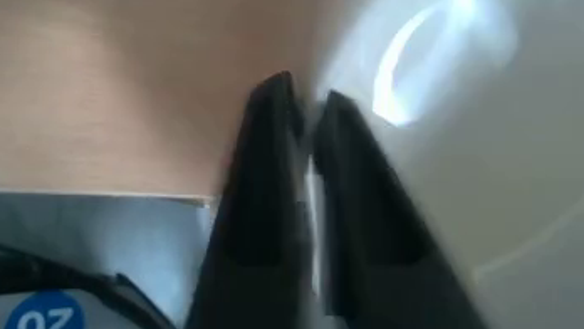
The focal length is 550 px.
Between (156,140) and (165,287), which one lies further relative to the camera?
(165,287)

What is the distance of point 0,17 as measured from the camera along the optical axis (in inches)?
4.60

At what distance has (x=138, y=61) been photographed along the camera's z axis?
0.144 meters

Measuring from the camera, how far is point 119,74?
0.142 meters

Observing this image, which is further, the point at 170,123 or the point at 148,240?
the point at 148,240

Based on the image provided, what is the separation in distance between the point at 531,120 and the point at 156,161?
0.119m

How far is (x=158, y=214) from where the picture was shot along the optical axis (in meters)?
0.982

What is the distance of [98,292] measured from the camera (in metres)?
0.677

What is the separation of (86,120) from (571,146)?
0.154 metres

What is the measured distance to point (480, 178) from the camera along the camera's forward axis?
18.3cm

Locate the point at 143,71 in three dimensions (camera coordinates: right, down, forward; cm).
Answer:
(-4.1, -2.5, 14.6)

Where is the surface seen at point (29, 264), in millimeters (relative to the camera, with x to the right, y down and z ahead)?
(-317, 120, 641)

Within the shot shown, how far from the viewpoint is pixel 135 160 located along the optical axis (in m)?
0.151

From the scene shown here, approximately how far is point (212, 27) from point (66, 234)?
2.662ft

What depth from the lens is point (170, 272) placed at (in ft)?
3.371

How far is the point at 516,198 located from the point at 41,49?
15.3 cm

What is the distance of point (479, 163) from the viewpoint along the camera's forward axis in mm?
181

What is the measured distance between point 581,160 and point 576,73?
1.24 inches

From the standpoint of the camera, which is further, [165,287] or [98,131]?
[165,287]

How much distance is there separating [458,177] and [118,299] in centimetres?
61.0

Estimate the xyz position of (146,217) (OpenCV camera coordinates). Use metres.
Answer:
(-0.263, 0.095, 0.964)
